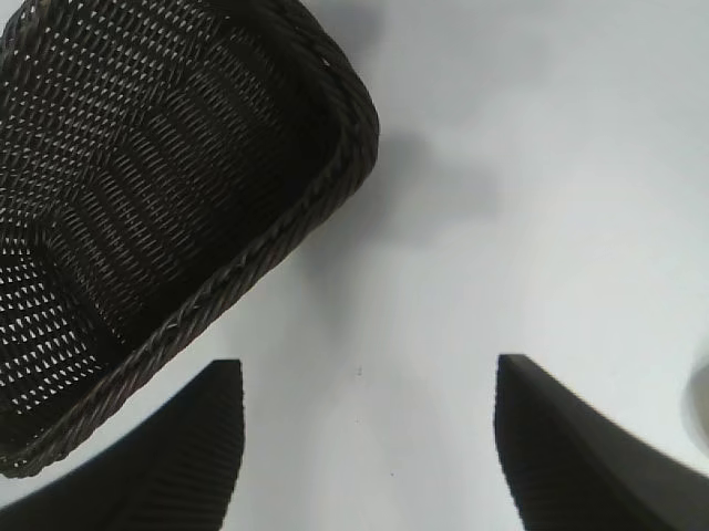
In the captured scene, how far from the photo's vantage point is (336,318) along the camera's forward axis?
32.6 centimetres

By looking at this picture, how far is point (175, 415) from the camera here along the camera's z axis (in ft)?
0.308

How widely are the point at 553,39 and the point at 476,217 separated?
99 mm

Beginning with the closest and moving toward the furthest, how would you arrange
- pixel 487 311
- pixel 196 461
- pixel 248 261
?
pixel 196 461 < pixel 248 261 < pixel 487 311

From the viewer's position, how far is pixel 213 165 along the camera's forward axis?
0.342 metres

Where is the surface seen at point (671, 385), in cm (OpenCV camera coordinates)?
(15.0, 6.4, 27.5)

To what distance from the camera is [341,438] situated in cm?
32.3

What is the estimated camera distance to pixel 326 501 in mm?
325

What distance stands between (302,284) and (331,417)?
78 mm

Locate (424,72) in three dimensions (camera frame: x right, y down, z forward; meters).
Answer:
(0.037, -0.100, 0.316)

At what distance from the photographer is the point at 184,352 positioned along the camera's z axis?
0.357 meters

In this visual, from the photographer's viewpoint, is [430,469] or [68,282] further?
[68,282]

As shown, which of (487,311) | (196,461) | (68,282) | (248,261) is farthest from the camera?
(68,282)

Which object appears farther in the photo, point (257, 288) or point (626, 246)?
point (257, 288)

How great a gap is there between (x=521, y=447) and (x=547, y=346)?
0.657 feet

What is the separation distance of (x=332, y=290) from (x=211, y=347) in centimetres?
8.8

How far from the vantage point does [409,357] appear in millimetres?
312

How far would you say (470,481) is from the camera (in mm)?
302

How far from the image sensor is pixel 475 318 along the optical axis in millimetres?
303

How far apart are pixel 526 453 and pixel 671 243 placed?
216mm

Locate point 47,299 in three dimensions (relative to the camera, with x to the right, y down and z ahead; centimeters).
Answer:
(-19.6, 2.9, 36.0)

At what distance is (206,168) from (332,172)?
0.440 ft

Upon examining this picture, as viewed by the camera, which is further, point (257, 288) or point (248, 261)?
point (257, 288)
